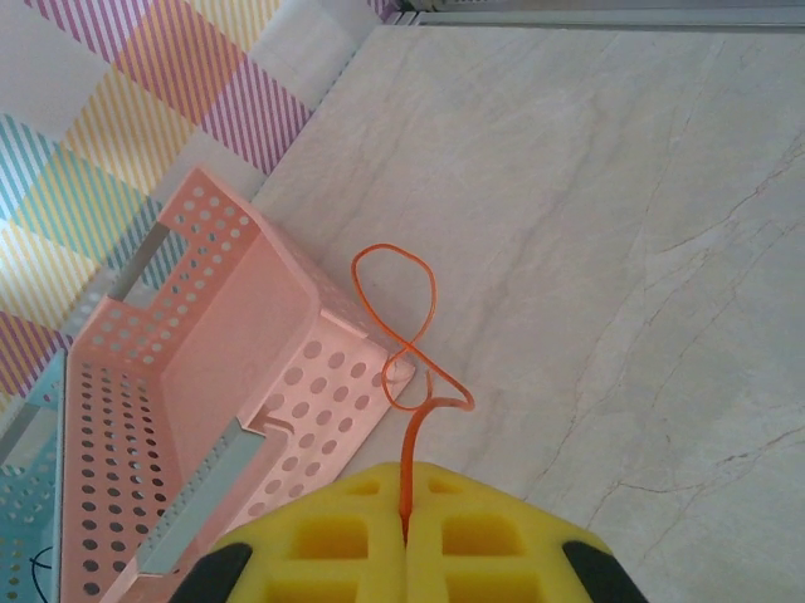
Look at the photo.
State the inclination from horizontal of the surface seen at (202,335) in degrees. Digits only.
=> 1
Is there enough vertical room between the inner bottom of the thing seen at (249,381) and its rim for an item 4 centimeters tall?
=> Yes
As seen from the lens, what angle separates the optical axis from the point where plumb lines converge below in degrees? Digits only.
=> 49
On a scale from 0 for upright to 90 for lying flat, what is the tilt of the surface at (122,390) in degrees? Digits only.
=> 3
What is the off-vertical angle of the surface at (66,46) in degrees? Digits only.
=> 1
